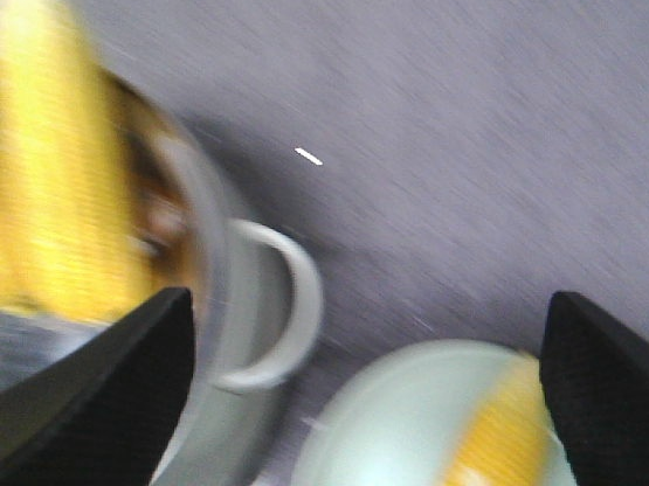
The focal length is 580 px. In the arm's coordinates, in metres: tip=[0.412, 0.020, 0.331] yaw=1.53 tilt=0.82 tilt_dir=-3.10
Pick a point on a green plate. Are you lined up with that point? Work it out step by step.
Green plate: at (391, 428)
Where the gripper would land, going straight down: (400, 421)
Error right in the image ≈ -0.005 m
Error up in the image ≈ -0.004 m
Image right, in the arm's axes = (cos(yaw), sin(yaw)) = (cos(1.53), sin(1.53)) = (0.041, 0.999)
Image up, in the arm's axes = (-sin(yaw), cos(yaw)) = (-0.999, 0.041)
Move = error right · image right + error up · image up = -0.005 · (0.041, 0.999) + (-0.004) · (-0.999, 0.041) = (0.004, -0.005) m
Goal = tip + move = (0.412, 0.020) + (0.004, -0.005) = (0.416, 0.015) m
Distance to move = √(0.004² + (-0.005)²) = 0.006 m
Lined up (within 0.02 m)? 0.006 < 0.02, so yes
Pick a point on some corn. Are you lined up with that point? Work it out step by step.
Corn: at (503, 448)
Where the gripper would land, going straight down: (400, 421)
Error right in the image ≈ 0.056 m
Error up in the image ≈ -0.014 m
Image right, in the arm's axes = (cos(yaw), sin(yaw)) = (cos(1.53), sin(1.53)) = (0.041, 0.999)
Image up, in the arm's axes = (-sin(yaw), cos(yaw)) = (-0.999, 0.041)
Move = error right · image right + error up · image up = 0.056 · (0.041, 0.999) + (-0.014) · (-0.999, 0.041) = (0.016, 0.055) m
Goal = tip + move = (0.412, 0.020) + (0.016, 0.055) = (0.428, 0.075) m
Distance to move = √(0.016² + 0.055²) = 0.057 m
Lined up (within 0.02 m)? 0.057 ≥ 0.02, so no
